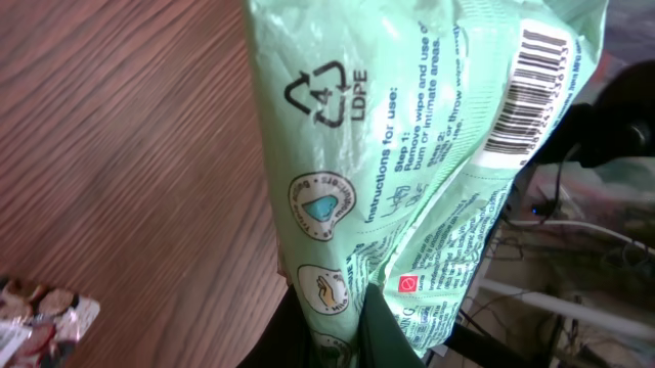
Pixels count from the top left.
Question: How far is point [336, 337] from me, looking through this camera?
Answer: Roughly 6.4 cm.

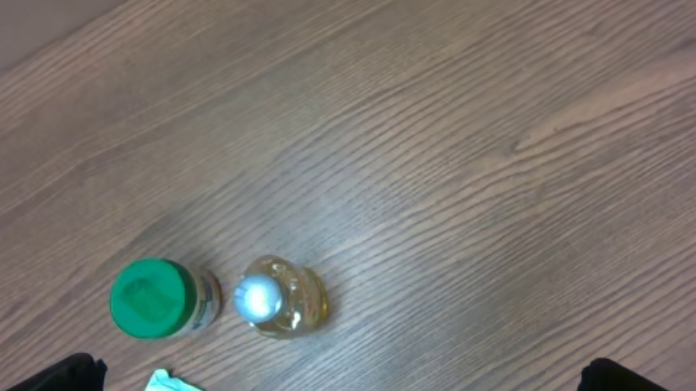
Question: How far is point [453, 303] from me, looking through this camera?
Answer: Roughly 44.6 cm.

